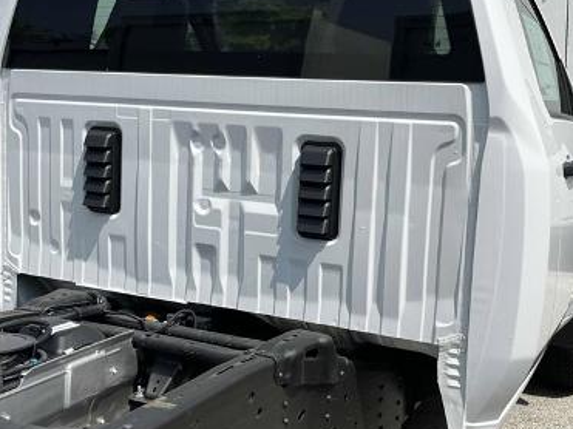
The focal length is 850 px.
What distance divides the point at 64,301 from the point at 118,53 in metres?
0.95

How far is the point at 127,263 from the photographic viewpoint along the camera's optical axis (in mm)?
3197

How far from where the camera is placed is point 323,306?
2.80 meters

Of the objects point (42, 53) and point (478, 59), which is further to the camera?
point (42, 53)

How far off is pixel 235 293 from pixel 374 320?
0.53 metres

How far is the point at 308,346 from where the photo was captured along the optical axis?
253 centimetres

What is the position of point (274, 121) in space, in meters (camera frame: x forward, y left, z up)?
(2.85, 0.04, 0.31)

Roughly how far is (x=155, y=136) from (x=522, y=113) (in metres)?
1.31

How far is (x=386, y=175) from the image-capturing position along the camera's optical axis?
8.72 ft

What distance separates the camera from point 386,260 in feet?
8.78

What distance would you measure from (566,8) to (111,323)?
5749 mm

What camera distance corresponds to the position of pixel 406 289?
2653 mm

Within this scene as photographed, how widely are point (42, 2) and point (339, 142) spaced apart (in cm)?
147

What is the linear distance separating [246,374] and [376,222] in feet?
2.30

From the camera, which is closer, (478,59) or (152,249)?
(478,59)

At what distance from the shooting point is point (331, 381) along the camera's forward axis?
104 inches

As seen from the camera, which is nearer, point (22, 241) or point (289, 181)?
point (289, 181)

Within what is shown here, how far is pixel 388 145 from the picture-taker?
265cm

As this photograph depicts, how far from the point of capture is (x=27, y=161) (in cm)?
339

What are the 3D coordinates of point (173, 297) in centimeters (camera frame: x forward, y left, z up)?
(311, 41, -30)

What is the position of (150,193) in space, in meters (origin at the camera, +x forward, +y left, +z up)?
(3.10, 0.49, 0.08)
